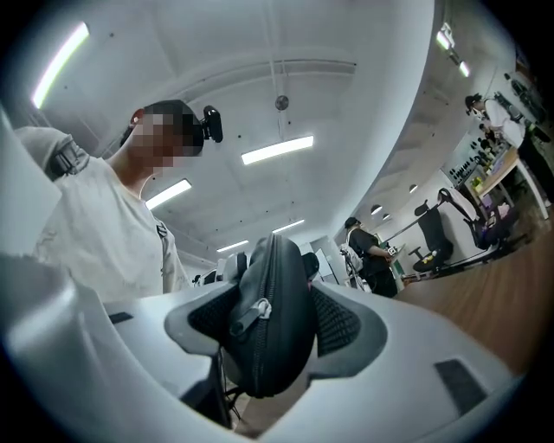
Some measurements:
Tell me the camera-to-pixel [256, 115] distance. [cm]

206 centimeters

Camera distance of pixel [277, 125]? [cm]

233 centimeters

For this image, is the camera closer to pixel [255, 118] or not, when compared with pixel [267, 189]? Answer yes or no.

yes

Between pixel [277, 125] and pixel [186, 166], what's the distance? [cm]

214 centimeters

